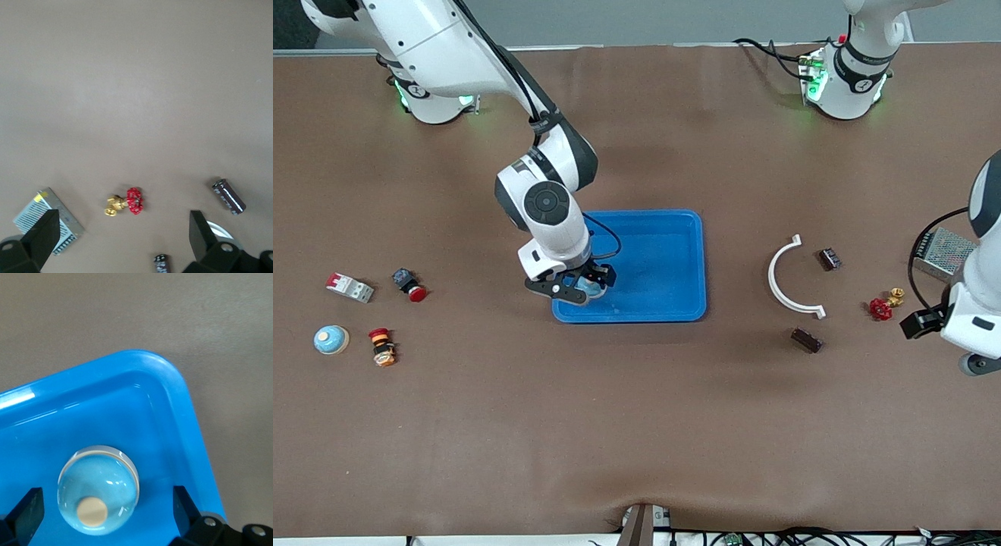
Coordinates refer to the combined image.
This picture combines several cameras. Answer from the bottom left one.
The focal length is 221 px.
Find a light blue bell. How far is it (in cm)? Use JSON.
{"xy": [97, 489], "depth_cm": 14.6}
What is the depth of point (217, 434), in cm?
17.9
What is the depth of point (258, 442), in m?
0.179
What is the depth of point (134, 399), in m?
0.175
